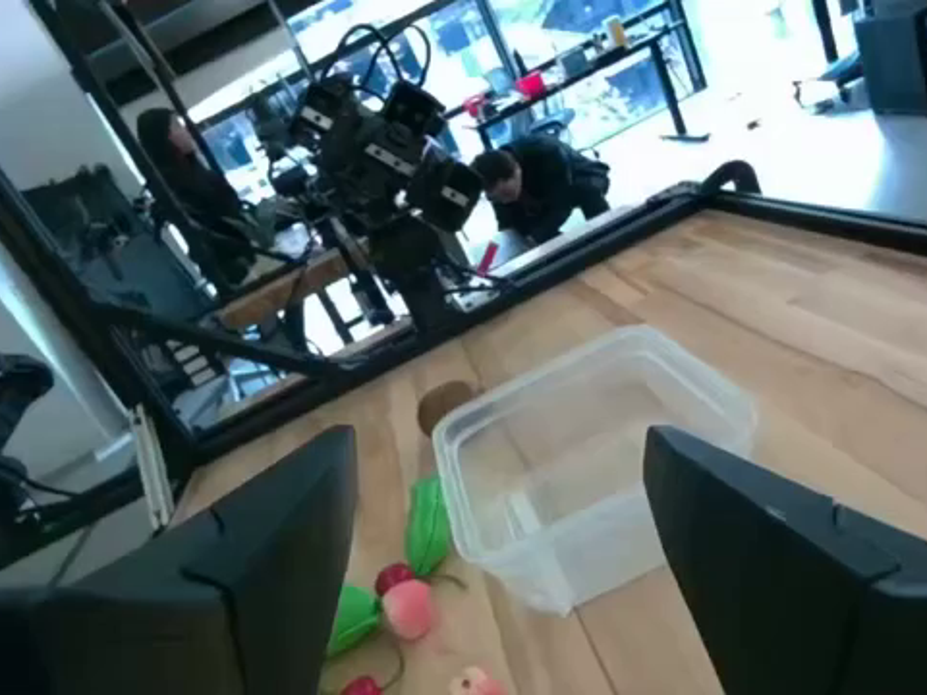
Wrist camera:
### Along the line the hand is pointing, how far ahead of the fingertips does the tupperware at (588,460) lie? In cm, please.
That'd be 29.2 cm.

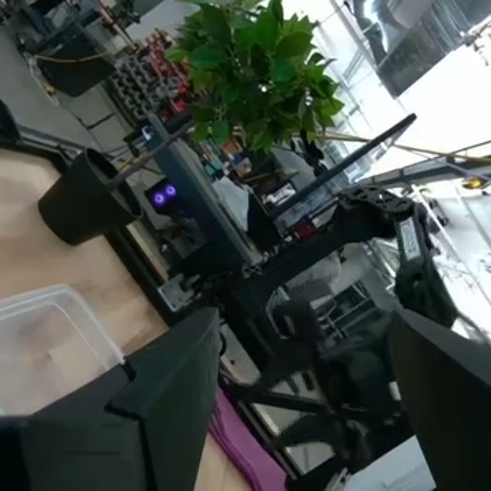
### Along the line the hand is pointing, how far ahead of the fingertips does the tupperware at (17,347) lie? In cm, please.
That'd be 21.3 cm.

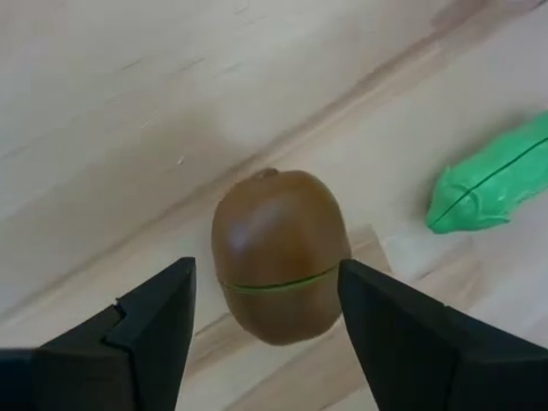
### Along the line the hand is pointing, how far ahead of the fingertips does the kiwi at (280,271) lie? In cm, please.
That'd be 2.3 cm.

